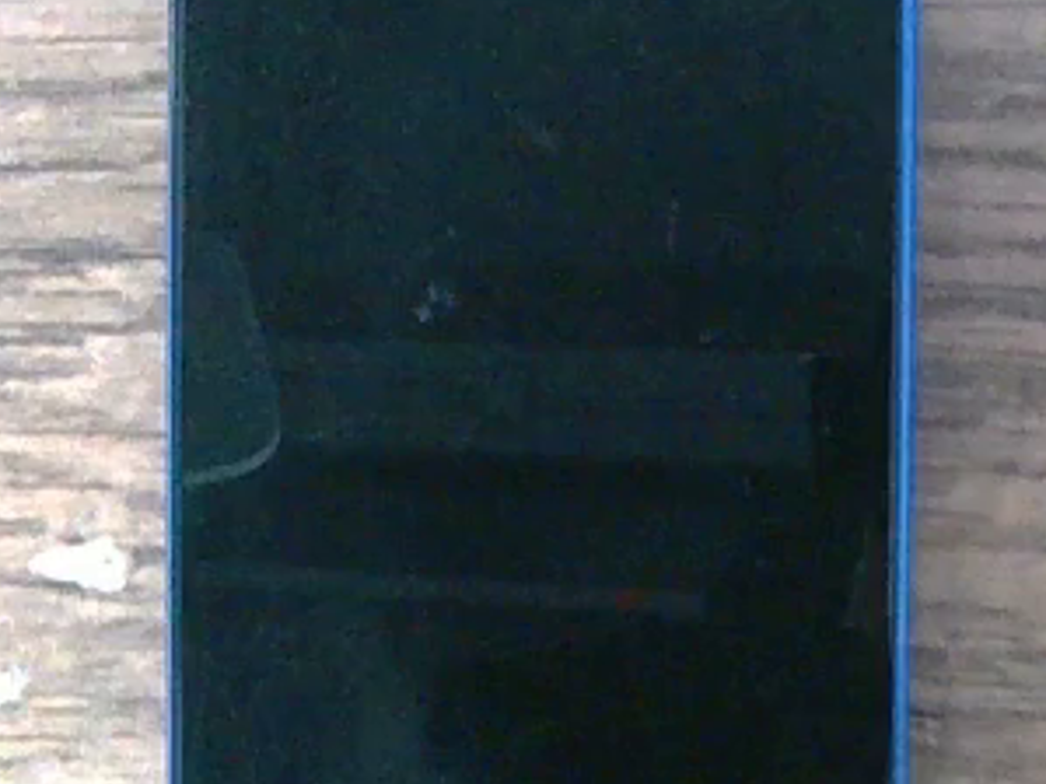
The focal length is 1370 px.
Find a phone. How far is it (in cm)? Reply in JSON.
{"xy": [547, 96], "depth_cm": 12.7}
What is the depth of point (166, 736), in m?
0.141
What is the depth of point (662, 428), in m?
0.125
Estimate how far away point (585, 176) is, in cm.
12.6
